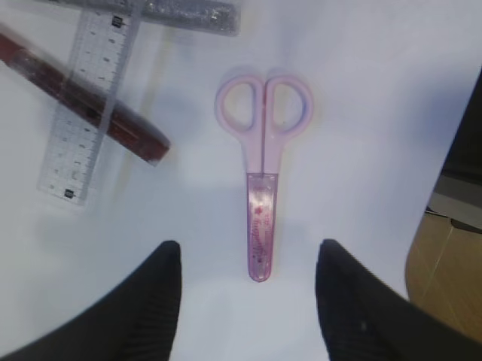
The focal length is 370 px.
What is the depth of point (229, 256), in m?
0.232
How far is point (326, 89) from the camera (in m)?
0.202
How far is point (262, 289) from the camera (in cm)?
23.5
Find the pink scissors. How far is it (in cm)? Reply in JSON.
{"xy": [262, 177], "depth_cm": 21.1}
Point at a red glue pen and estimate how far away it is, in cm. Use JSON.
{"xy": [82, 101], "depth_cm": 21.0}
